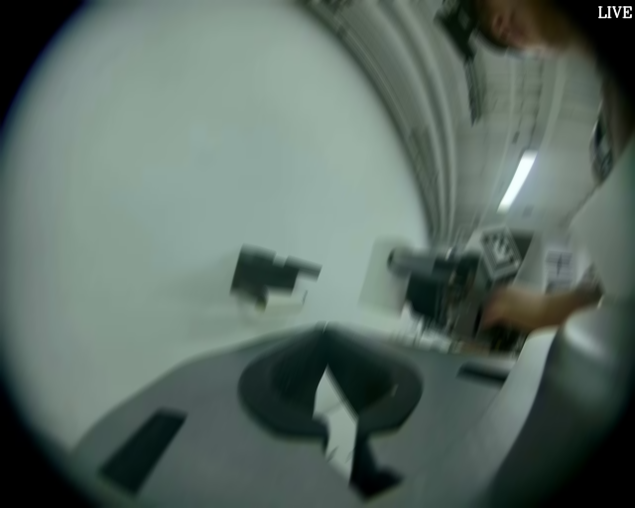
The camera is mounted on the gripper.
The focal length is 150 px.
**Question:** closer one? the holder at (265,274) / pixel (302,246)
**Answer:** holder at (265,274)

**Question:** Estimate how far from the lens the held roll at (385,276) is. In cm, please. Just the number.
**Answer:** 18.9

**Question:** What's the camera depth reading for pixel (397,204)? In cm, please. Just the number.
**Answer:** 110.3

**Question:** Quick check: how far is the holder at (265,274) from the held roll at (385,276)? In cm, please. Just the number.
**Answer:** 26.3

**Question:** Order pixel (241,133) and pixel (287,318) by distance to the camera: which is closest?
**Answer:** pixel (241,133)

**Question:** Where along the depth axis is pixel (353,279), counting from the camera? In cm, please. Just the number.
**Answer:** 65.6

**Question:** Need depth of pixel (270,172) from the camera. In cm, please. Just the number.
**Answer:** 33.3

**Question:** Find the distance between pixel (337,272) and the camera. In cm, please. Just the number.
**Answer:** 56.3

